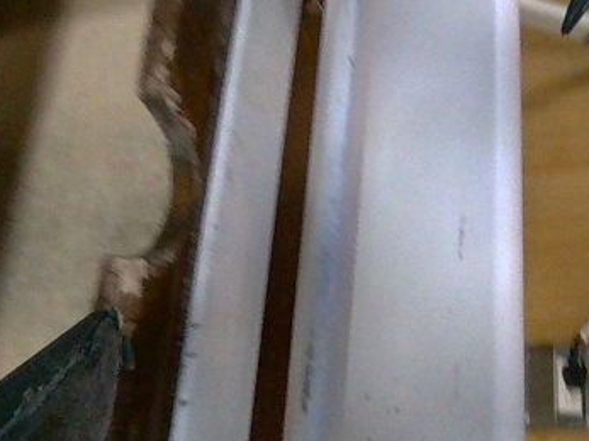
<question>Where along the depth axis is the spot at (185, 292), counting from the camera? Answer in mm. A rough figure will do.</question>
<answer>175 mm</answer>
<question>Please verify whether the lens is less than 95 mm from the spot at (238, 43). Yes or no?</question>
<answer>no</answer>
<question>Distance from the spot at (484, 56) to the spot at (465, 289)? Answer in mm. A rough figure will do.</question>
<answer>127 mm</answer>
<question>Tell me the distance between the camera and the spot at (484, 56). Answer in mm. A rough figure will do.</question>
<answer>355 mm</answer>
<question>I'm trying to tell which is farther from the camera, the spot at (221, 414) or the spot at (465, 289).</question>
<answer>the spot at (465, 289)</answer>
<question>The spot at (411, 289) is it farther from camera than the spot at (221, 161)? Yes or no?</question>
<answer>yes</answer>
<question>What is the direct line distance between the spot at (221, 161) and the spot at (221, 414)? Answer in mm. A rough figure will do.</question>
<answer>67 mm</answer>
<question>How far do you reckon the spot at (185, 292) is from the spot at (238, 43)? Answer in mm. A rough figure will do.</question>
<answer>75 mm</answer>
